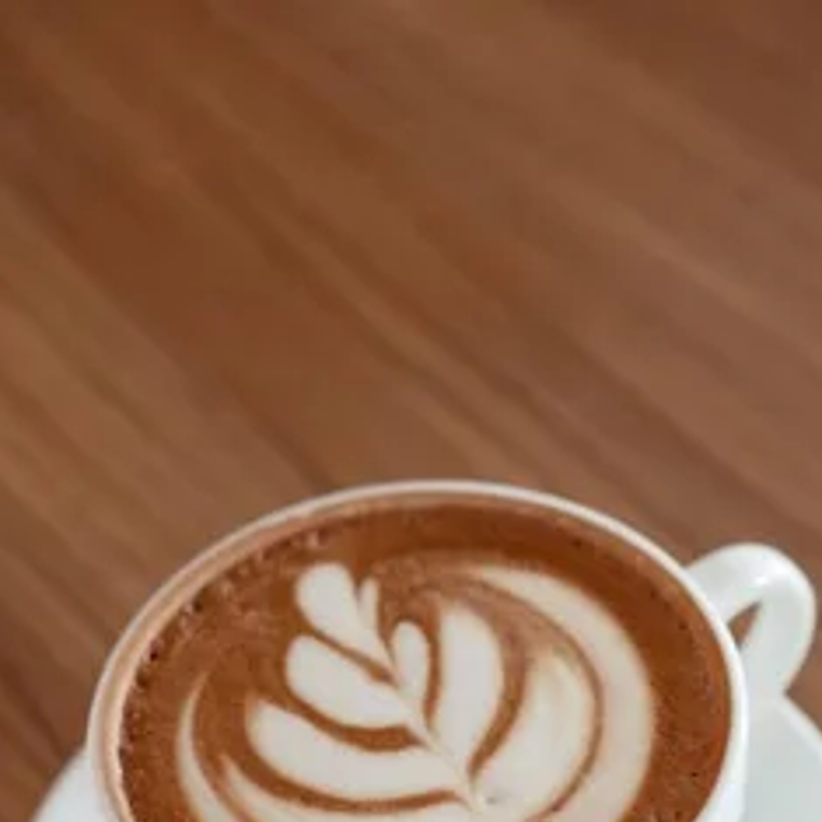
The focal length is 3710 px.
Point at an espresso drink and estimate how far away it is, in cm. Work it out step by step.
Position in the image: (421, 725)
Opposite edges: (120, 760), (722, 690)
Apparent span = √((722 - 120)² + (760 - 690)²) = 606 px
True span ≈ 9.9 cm
Depth = focal length · true span / apparent span = 3710 · 9.9 / 606 = 60.6 cm
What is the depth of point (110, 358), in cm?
74.1
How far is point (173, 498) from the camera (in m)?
0.71
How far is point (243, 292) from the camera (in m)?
0.76
